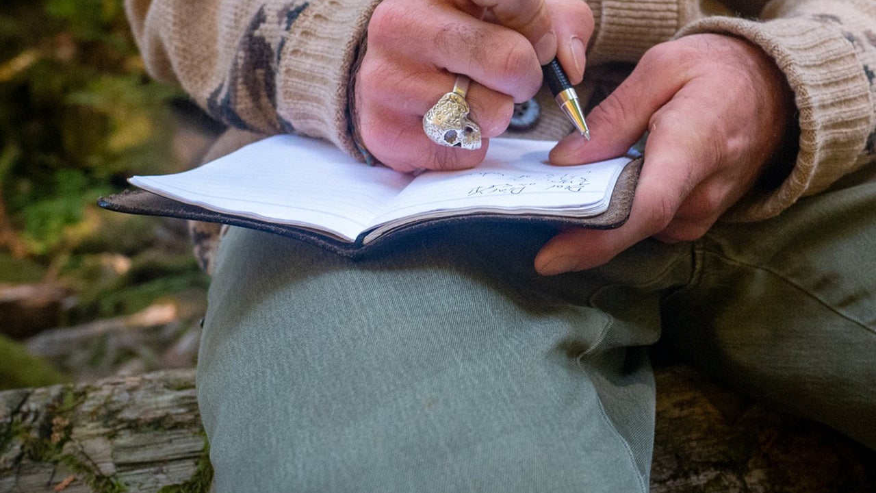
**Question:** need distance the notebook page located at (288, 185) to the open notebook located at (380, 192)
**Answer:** 1.7 inches

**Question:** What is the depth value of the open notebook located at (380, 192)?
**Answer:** 17.9 inches

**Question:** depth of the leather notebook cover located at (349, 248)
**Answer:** 15.8 inches

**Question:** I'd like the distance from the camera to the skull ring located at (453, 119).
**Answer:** 17.1 inches

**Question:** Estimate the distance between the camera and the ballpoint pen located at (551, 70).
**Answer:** 18.8 inches

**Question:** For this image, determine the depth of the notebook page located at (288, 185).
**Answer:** 17.6 inches

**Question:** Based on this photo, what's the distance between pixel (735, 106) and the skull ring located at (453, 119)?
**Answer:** 5.6 inches

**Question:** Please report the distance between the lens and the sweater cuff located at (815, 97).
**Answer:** 18.8 inches

